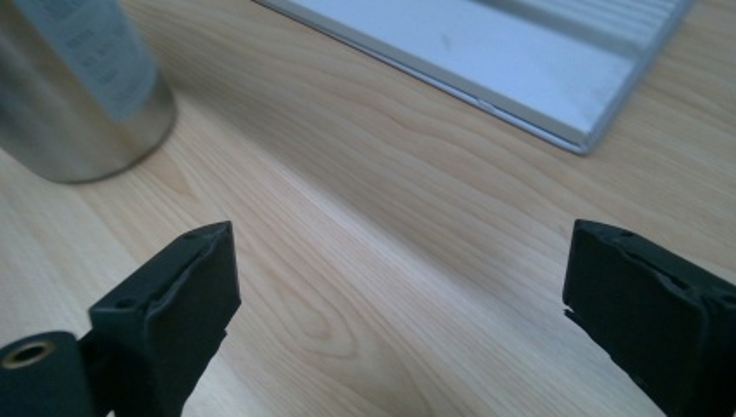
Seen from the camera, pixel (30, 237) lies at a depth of 18.4 centimetres.
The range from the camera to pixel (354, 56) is 24.7 centimetres.
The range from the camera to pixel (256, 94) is 23.3 centimetres.
